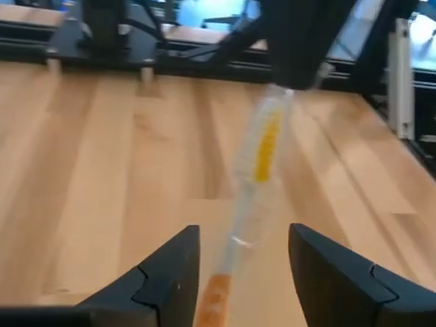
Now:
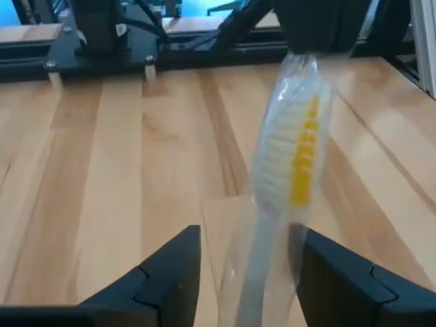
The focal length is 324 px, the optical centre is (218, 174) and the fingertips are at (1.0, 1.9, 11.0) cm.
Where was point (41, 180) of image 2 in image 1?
[31, 160]
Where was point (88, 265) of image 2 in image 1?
[69, 250]
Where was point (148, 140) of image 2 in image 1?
[138, 138]
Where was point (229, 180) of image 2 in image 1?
[210, 184]
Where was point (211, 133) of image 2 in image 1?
[198, 139]
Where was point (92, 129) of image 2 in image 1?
[85, 119]
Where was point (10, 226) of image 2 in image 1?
out of view
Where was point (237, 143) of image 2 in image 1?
[221, 152]
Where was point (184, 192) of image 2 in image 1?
[167, 190]
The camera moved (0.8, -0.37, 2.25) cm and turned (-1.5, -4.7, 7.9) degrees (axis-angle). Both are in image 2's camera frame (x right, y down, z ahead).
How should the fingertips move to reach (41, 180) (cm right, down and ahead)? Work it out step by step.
Same point in image 1: (31, 160)
Lens distortion: small
Without the rotation = (31, 160) rotated by (1.5, 4.7, -7.9) degrees = (64, 175)
Disparity in x = 64 - 41 = 23 px
Pixels from centre = 64 - 218 = -154 px
Depth = (focal length * move right - pixels from centre * move ahead) / disparity = (324 * 0.8 - (-154) * 2.25) / 23 = (259.2 - (-346.5)) / 23 = 605.7 / 23 = 26.3 cm
Right of the camera = (x - centre x) * depth / focal length = (41 - 218) * 26.3 / 324 = -14.4 cm
Down from the camera = (y - centre y) * depth / focal length = (180 - 174) * 26.3 / 324 = 0.5 cm
From the fingertips = (right, down, depth) - fingertips = (-14.4, 0.5, 26.3) - (1.0, 1.9, 11.0) = (-15.4, -1.4, 15.3) cm
Between the fingers? no
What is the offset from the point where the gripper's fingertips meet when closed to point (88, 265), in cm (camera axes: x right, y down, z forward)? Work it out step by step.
Same point in image 1: (69, 250)
Lens distortion: small
Without the rotation = (69, 250) rotated by (1.5, 4.7, -7.9) degrees = (112, 256)
Disparity in x = 112 - 88 = 24 px
Pixels from centre = 112 - 218 = -106 px
Depth = (focal length * move right - pixels from centre * move ahead) / disparity = (324 * 0.8 - (-106) * 2.25) / 24 = (259.2 - (-238.5)) / 24 = 497.7 / 24 = 20.7 cm
Right of the camera = (x - centre x) * depth / focal length = (88 - 218) * 20.7 / 324 = -8.3 cm
Down from the camera = (y - centre y) * depth / focal length = (265 - 174) * 20.7 / 324 = 5.8 cm
From the fingertips = (right, down, depth) - fingertips = (-8.3, 5.8, 20.7) - (1.0, 1.9, 11.0) = (-9.3, 3.9, 9.7) cm
Between the fingers? no
